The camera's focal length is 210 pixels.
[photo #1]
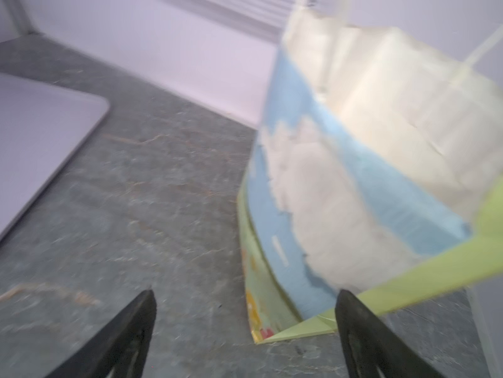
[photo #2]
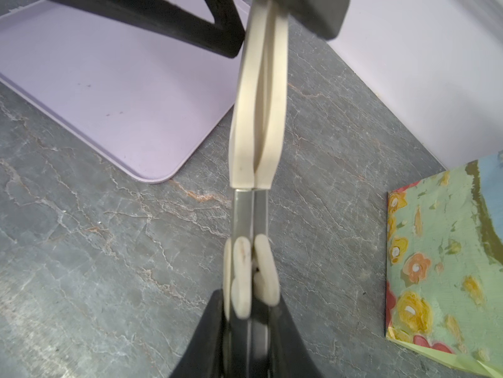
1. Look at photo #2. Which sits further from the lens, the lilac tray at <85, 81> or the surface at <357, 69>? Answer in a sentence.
Comparing how far the surface at <357, 69> and the lilac tray at <85, 81> are from the camera, the farther is the surface at <357, 69>.
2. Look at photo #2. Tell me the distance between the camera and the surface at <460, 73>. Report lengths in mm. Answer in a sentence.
Along the camera's viewing axis, the surface at <460, 73> is 394 millimetres out.
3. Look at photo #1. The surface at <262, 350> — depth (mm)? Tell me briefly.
The surface at <262, 350> sits 261 millimetres from the camera.
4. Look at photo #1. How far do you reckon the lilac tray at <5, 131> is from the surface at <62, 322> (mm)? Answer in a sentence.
Between the lilac tray at <5, 131> and the surface at <62, 322>, the distance is 334 millimetres.
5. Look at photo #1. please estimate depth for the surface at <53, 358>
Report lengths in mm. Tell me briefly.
The scene depth at the surface at <53, 358> is 216 millimetres.
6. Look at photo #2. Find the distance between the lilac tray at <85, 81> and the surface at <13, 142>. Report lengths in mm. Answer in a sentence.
The real-world distance between the lilac tray at <85, 81> and the surface at <13, 142> is approximately 100 millimetres.
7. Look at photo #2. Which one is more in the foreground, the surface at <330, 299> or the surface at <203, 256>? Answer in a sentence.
In the depth comparison of the surface at <330, 299> and the surface at <203, 256>, the closer one is the surface at <203, 256>.
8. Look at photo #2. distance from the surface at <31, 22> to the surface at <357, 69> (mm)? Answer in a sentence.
The 3D distance between the surface at <31, 22> and the surface at <357, 69> comes to 569 millimetres.
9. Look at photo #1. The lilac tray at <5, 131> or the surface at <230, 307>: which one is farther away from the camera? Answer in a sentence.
Between the lilac tray at <5, 131> and the surface at <230, 307>, the more distant from the lens is the lilac tray at <5, 131>.
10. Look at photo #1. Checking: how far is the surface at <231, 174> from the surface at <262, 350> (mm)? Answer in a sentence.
Measured point to point, the surface at <231, 174> and the surface at <262, 350> are 257 millimetres apart.
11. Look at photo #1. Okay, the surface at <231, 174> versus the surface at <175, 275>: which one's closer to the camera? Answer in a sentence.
Of the surface at <175, 275> and the surface at <231, 174>, the one nearer the lens is the surface at <175, 275>.
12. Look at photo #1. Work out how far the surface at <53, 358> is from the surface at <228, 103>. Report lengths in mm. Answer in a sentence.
A straight line from the surface at <53, 358> to the surface at <228, 103> would be 489 millimetres long.
